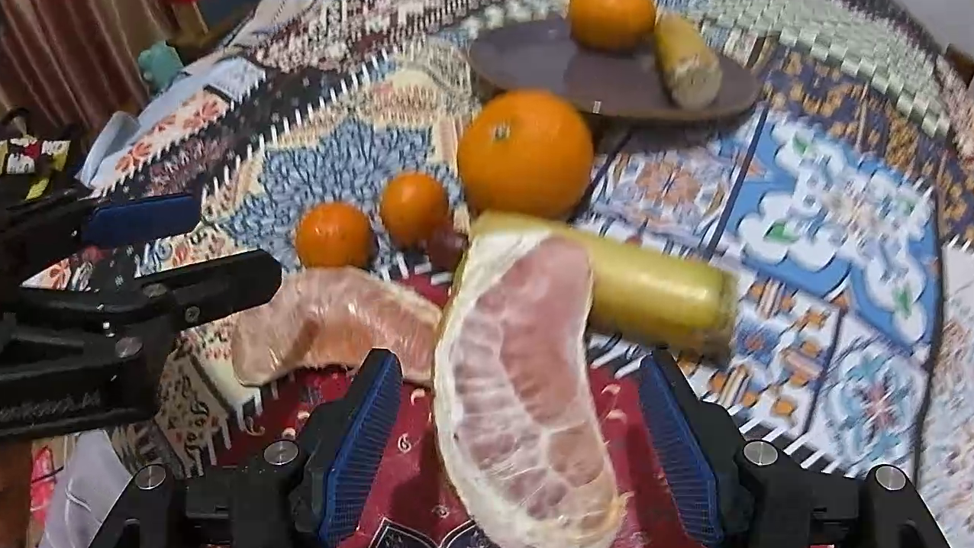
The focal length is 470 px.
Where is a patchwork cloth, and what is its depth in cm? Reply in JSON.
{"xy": [888, 333], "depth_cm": 16.1}
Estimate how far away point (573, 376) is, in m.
0.141
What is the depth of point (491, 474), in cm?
12.4
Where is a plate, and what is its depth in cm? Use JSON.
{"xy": [524, 55], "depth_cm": 31.1}
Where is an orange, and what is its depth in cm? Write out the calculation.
Position in the image: (528, 151)
Edges: (458, 146), (592, 158)
Apparent size = sqrt((592 - 458)^2 + (158 - 146)^2) = 135 px
Actual size: about 6.1 cm
Depth = focal length * actual size / apparent size = 470 * 6.1 / 135 = 21.2 cm
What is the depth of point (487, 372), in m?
0.140
